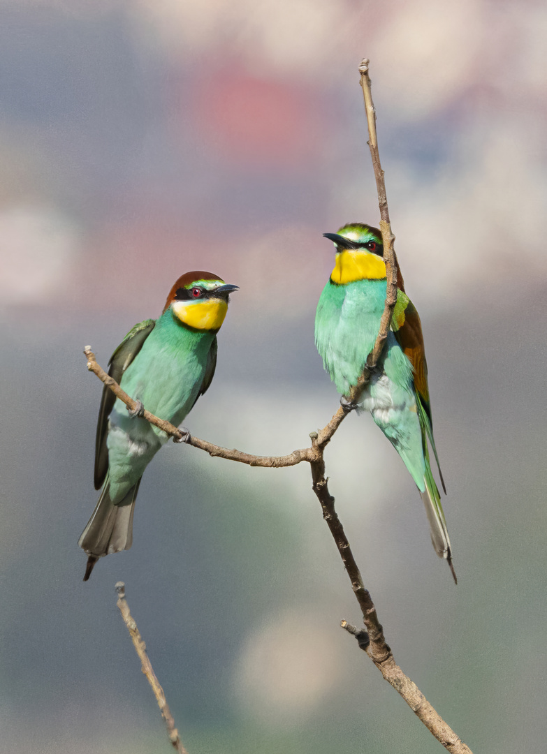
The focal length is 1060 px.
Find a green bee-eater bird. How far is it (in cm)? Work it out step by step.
Location: (394, 364)
Edges: (339, 232), (454, 578)
Span in pixels = sqrt((454 - 339)^2 + (578 - 232)^2) = 365 px
True span: about 24.5 cm
Distance from the camera = focal length * true span / span in pixels = 1060 * 24.5 / 365 = 71.2 cm
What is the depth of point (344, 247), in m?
0.71
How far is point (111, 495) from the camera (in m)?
0.82
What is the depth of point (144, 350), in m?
0.80
